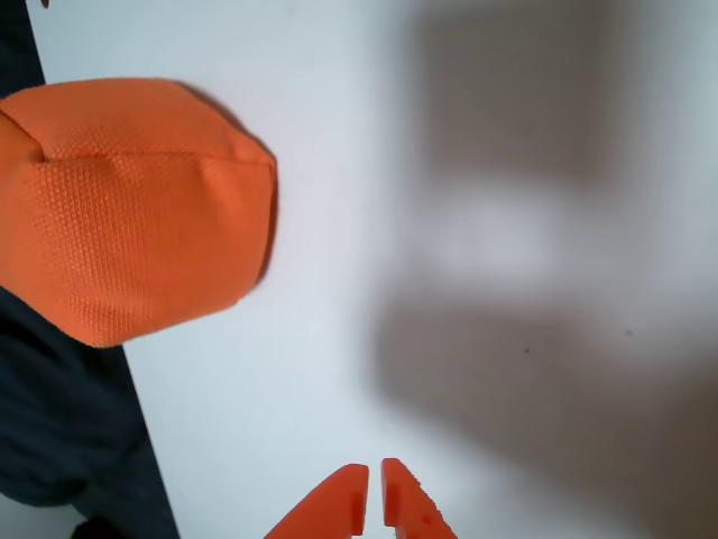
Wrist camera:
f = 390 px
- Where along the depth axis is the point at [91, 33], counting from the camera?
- Approx. 13.2 cm.
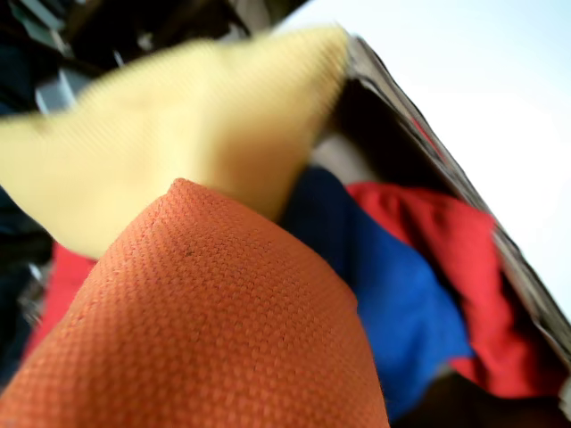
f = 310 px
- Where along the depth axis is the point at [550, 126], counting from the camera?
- Approx. 14.3 cm.
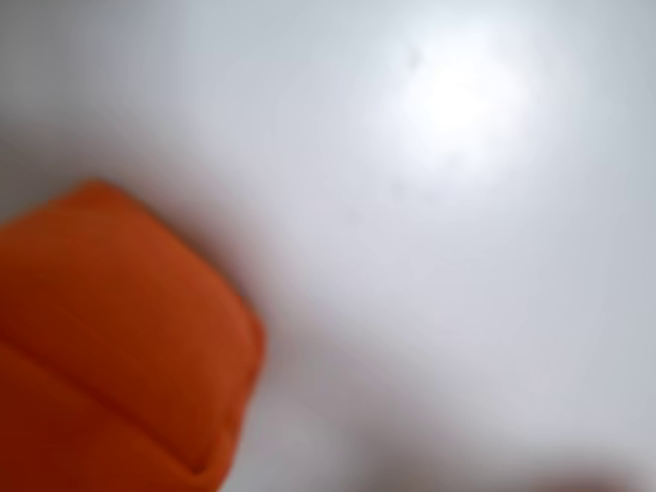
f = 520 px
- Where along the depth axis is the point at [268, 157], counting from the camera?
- Approx. 13.2 cm.
